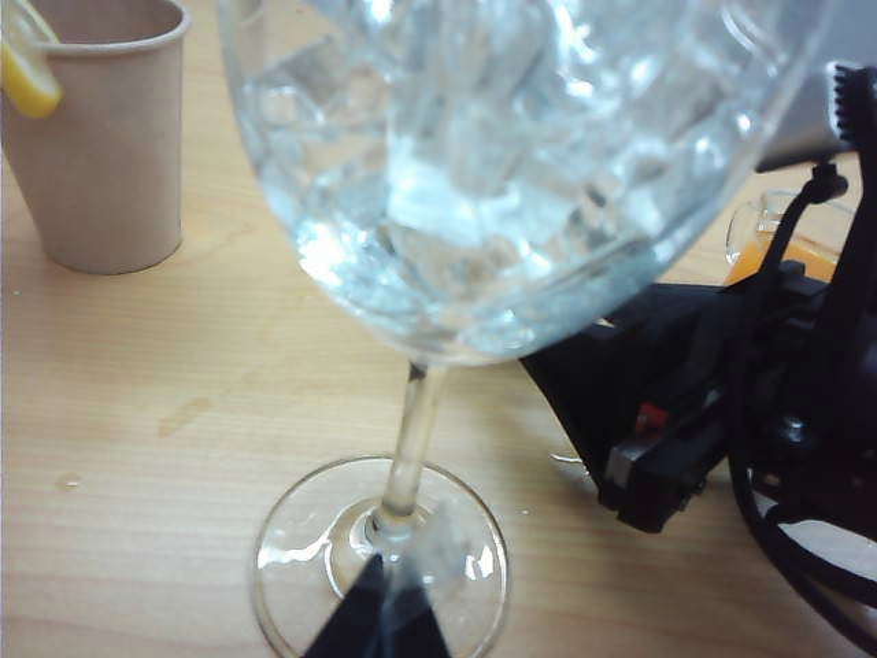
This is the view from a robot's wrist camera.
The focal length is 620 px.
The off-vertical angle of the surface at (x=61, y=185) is 10°.
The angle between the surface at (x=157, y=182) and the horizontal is 82°.
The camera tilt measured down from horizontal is 40°.
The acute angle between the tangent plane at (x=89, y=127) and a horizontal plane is 81°.
